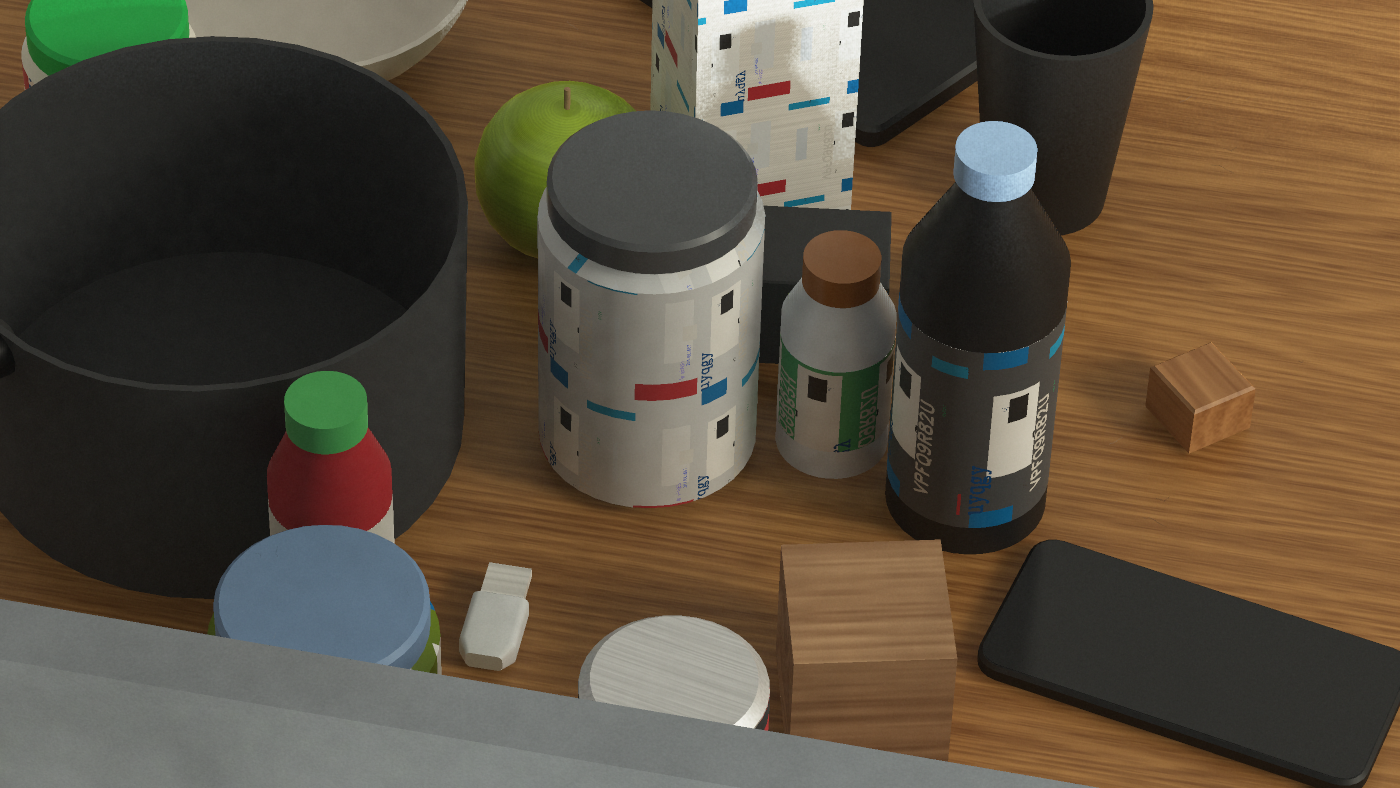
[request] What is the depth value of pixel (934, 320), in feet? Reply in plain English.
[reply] I'd estimate 5.7 ft.
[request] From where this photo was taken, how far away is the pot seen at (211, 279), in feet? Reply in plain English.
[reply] It's about 6.2 ft away.
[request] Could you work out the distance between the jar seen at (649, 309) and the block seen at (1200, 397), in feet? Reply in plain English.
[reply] The distance is about 0.8 ft.
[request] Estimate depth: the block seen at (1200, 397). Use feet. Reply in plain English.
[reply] About 6.0 ft from the camera.
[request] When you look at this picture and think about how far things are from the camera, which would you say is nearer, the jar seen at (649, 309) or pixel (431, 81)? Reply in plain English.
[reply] Looks like the jar seen at (649, 309).
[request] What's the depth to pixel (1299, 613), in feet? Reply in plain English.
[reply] Pixel (1299, 613) sits about 5.9 ft away.
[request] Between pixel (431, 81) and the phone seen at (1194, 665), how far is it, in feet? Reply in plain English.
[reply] I get 1.5 ft.
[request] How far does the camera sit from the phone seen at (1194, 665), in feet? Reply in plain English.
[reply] About 5.8 ft from the camera.
